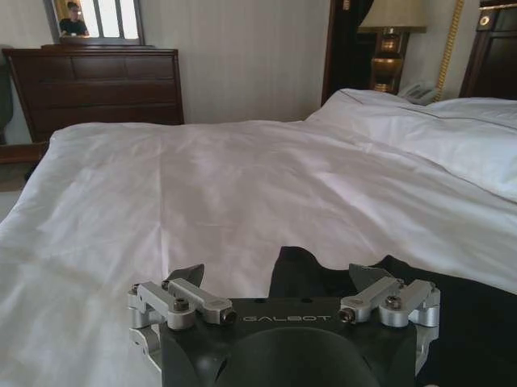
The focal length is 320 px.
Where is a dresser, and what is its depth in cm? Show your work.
Pixel: (92, 85)
Endpoints: (17, 94), (178, 74)
Span in pixels = √((178 - 17)² + (94 - 74)²) = 162 px
Actual span ≈ 113.8 cm
Distance = focal length · actual span / span in pixels = 320 · 113.8 / 162 = 224.8 cm
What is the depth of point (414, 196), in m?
0.681
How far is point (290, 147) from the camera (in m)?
1.014
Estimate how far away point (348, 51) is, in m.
3.160
